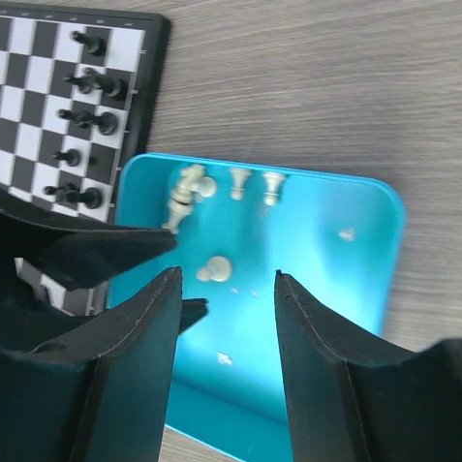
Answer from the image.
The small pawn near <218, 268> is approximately 1.9 cm in width.
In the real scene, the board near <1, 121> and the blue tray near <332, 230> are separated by 34.0 cm, point to point.
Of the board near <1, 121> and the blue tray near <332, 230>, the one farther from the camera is the board.
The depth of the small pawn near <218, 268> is 29.1 cm.
